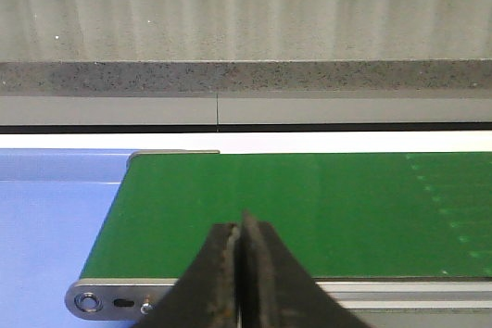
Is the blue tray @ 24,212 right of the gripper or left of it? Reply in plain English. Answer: To reach the blue tray @ 24,212, the hand has to go left.
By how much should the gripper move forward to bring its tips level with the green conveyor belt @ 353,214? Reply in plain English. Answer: Ignoring sideways offset, the green conveyor belt @ 353,214 is ahead of the fingertips along the gripper's axis by 6.9 inches.
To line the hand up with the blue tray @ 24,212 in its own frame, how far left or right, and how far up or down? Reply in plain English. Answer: To line the gripper up with the blue tray @ 24,212 in its own frame, it should move 7.6 inches to the left and 5.2 inches down.
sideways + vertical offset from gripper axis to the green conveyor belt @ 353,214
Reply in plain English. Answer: The in-plane displacement from the gripper axis to the green conveyor belt @ 353,214 amounts to 3.2 inches to the right and 3.0 inches down.
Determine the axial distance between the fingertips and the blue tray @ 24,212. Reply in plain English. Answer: In the pointing direction, the distance still to close between the jaws and the blue tray @ 24,212 is 11.2 inches.
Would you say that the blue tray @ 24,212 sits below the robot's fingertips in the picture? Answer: No.
